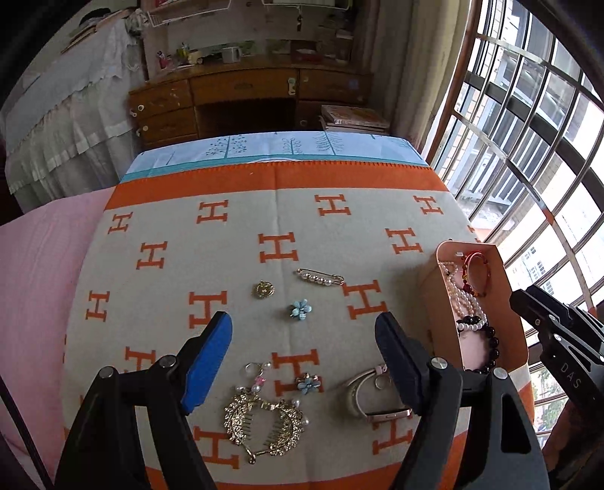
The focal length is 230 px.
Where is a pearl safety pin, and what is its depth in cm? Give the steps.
Position in the image: (320, 277)
Opposite edges: (295, 273), (344, 283)
Size in pixels = √((344 - 295)² + (283 - 273)²) = 50 px
True size ≈ 5.6 cm
Depth = focal length × true size / size in pixels = 230 × 5.6 / 50 = 25.8 cm
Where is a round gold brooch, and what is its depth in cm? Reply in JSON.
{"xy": [263, 289], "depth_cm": 24.7}
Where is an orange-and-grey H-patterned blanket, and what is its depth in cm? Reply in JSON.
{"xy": [234, 241], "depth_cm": 28.4}
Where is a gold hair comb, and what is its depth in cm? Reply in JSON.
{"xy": [264, 418], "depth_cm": 17.5}
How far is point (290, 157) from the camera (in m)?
0.399
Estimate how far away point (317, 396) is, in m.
0.190
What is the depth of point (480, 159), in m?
0.583
